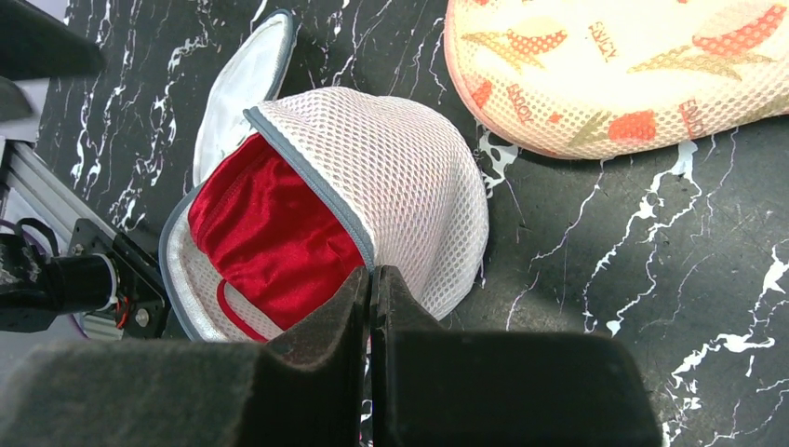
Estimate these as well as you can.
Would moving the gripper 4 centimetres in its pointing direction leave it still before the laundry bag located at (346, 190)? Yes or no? no
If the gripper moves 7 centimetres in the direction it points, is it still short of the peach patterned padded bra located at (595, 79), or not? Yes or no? yes
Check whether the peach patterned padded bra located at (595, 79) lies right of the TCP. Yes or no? yes
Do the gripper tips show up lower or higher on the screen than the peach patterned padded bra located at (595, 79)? lower
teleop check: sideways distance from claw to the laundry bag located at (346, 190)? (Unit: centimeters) left: 0.9 centimetres
